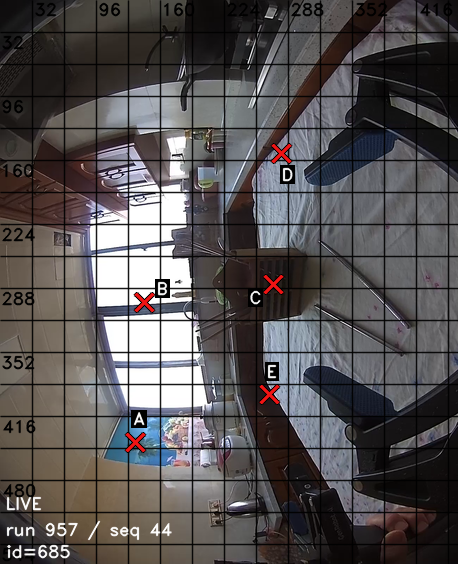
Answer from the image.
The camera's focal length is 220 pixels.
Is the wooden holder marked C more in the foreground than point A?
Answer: yep
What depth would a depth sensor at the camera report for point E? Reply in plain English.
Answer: Point E sits about 151.3cm away.
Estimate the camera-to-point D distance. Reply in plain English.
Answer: 43.5cm, roughly.
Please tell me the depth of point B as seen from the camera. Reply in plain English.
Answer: Roughly 200.8cm from the viewpoint.
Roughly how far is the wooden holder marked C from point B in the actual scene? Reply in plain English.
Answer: Best guess: 191.1cm.
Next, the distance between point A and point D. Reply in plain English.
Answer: 253.3cm
